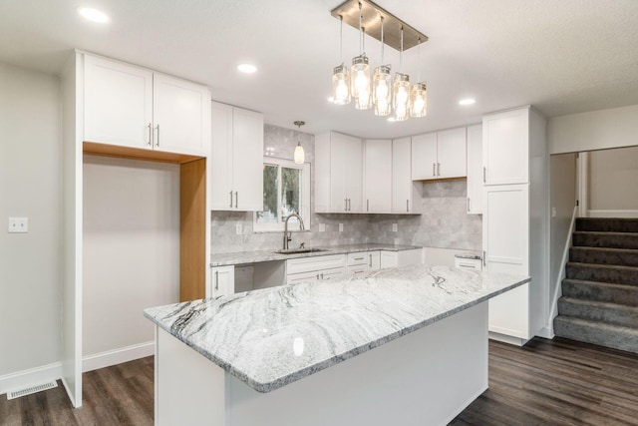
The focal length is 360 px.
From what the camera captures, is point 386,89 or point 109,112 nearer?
point 386,89

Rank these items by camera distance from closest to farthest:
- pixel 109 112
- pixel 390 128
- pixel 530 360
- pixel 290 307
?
pixel 290 307, pixel 109 112, pixel 530 360, pixel 390 128

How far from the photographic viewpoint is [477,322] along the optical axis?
2541mm

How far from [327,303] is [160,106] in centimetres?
205

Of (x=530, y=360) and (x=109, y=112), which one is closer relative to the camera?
(x=109, y=112)

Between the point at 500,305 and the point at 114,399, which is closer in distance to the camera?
the point at 114,399

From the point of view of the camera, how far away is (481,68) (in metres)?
2.62

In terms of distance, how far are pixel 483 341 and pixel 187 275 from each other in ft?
8.35

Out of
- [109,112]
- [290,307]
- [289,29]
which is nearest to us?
[290,307]

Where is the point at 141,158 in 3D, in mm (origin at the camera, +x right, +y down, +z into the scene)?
(-1573, -485, 3162)

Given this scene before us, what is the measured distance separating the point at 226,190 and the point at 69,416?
6.83 ft

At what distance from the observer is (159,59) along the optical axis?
2.51m

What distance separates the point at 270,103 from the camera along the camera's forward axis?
346 cm

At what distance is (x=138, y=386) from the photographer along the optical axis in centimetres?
271

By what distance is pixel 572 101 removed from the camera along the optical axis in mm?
3354

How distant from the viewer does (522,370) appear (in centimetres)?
305

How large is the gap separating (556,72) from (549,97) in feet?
2.12

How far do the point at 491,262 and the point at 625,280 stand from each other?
66.9 inches

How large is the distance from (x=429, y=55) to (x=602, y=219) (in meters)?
4.49

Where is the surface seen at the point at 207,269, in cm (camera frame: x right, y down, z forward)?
(-94, 48, 304)

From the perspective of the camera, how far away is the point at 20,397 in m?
2.55

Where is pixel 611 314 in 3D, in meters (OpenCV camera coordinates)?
(3.07, 1.07, 3.76)

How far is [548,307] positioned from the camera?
3.96 metres
